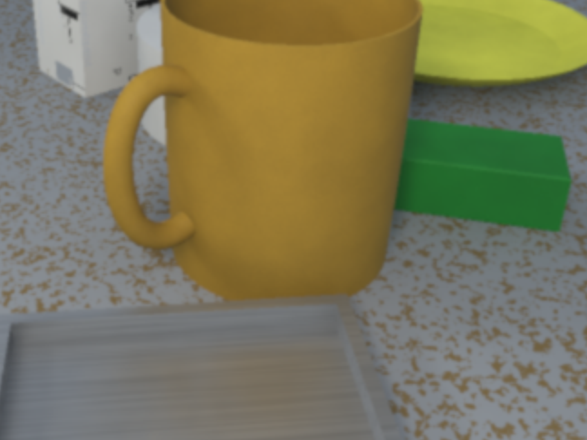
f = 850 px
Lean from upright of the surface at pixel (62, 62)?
0°
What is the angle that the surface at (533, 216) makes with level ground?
90°
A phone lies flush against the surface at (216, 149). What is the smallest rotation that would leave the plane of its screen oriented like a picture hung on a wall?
1°
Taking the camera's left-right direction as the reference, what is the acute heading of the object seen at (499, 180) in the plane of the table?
10°
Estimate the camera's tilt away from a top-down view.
57°
